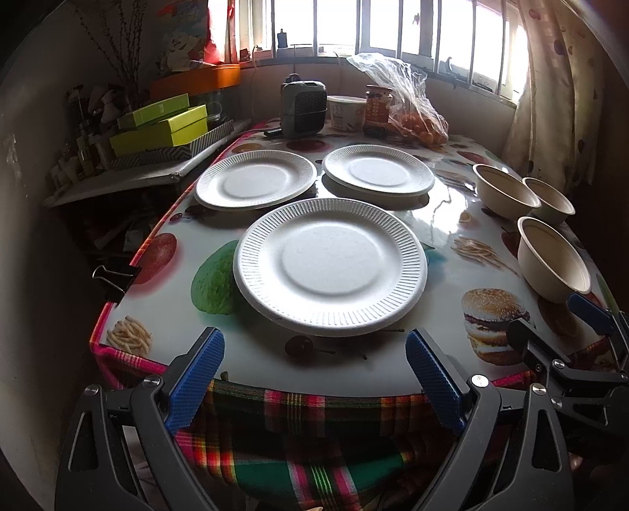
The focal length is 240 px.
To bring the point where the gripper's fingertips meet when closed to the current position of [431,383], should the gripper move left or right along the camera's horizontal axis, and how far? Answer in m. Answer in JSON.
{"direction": "right", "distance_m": 0.048}

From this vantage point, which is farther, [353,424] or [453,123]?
[453,123]

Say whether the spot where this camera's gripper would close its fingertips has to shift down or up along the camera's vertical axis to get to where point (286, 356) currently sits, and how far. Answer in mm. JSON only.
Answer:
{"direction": "down", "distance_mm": 29}

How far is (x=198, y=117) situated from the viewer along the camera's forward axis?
47.4 cm

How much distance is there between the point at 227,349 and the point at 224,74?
72.5 cm

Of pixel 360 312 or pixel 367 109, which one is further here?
pixel 367 109

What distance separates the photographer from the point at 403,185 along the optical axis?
0.32 metres

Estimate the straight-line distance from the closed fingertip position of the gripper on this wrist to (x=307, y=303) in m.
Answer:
0.05

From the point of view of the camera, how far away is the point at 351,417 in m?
0.13

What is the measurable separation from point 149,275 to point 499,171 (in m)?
0.54

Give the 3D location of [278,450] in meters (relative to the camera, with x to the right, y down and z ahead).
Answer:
(-0.023, 0.126, 0.126)

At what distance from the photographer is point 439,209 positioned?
28.8 cm

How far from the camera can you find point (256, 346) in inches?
6.40

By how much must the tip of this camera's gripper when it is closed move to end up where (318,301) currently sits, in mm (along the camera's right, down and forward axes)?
(5, -5, 57)

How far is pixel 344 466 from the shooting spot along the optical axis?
119 millimetres

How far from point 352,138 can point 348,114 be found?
8.5 centimetres

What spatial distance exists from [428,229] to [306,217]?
0.14 meters

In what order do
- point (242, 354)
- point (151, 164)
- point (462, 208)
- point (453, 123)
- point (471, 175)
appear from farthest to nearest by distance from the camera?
point (453, 123), point (151, 164), point (471, 175), point (462, 208), point (242, 354)

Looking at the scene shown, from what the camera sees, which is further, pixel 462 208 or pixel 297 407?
pixel 462 208

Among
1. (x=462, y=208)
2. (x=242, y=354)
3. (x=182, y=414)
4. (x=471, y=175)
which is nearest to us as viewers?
(x=182, y=414)

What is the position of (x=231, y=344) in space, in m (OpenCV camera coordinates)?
(-0.060, 0.059, 0.163)

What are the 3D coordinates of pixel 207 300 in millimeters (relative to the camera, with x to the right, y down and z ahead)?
(-90, 31, 190)

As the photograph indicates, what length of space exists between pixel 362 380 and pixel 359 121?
589 mm

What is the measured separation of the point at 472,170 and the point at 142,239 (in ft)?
2.96

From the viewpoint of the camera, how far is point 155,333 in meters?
0.17

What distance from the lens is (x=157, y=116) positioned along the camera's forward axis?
1.259 feet

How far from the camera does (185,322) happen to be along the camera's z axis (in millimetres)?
174
